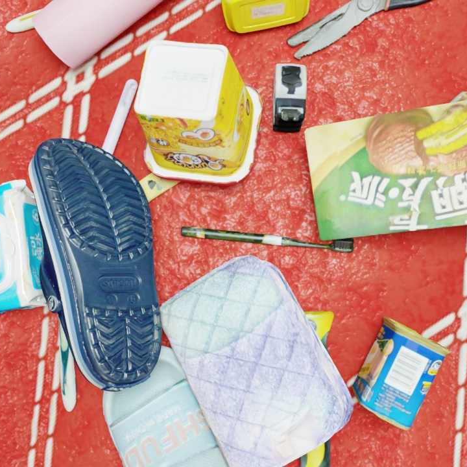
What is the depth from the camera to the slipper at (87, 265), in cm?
59.0
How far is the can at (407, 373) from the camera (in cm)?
58.0
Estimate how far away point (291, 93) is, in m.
0.602
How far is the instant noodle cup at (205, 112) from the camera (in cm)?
57.9
